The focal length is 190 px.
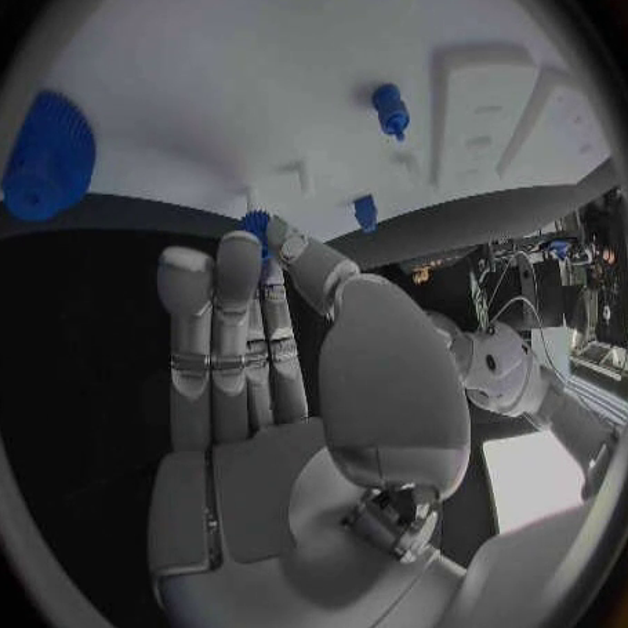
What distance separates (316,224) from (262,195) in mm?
89

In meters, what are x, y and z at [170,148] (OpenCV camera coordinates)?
(-0.071, -0.067, 0.062)

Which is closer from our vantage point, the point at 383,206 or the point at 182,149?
the point at 182,149

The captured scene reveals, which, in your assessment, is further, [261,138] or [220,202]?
[220,202]

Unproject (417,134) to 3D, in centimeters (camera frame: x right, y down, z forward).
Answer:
(6.5, -8.8, 8.5)

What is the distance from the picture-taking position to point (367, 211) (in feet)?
0.54

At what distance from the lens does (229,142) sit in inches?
2.96

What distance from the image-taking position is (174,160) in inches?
2.78

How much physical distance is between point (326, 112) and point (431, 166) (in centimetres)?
9.9

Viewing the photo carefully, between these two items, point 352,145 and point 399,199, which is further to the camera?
point 399,199

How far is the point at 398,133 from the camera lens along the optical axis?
0.06 metres

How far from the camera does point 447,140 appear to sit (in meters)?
0.08

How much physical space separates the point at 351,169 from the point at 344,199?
44 mm

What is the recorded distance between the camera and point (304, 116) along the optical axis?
2.82 inches

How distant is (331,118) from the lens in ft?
0.24

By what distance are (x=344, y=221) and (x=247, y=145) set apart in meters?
0.15

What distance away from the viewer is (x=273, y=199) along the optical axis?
140 millimetres

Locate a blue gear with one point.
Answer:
[42,174]
